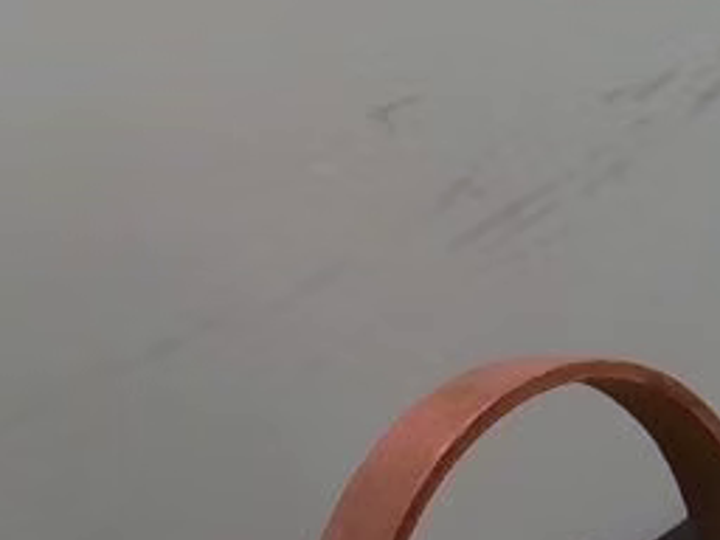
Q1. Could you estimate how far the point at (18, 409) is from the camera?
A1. 37.5 cm

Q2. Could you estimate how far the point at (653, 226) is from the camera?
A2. 47.9 cm

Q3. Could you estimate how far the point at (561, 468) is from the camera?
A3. 46.7 cm

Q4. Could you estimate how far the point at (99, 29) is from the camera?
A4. 37.6 cm

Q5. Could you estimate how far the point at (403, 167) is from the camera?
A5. 42.8 cm

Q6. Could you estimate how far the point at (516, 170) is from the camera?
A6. 44.9 cm

